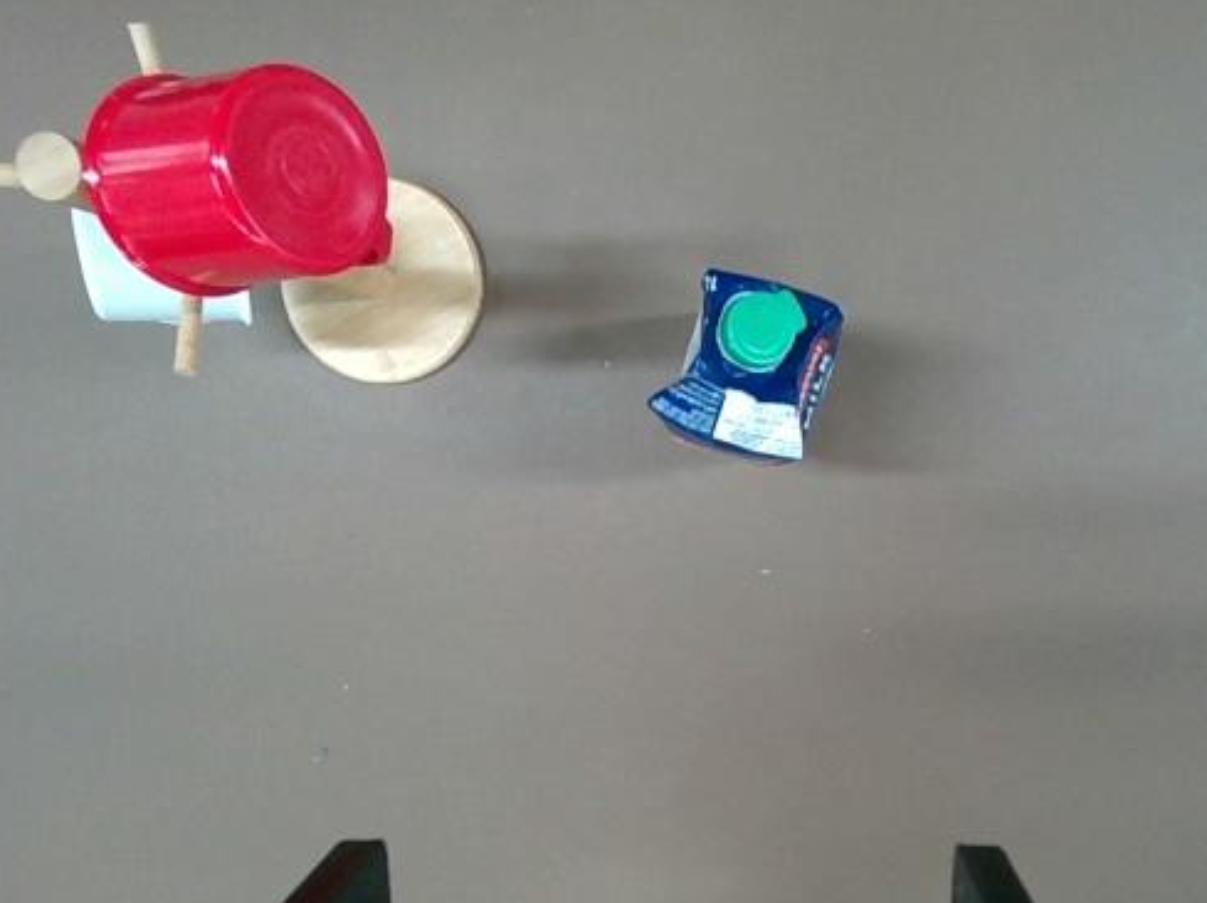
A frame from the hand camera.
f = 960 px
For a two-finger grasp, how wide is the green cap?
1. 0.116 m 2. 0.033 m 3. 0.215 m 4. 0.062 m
2
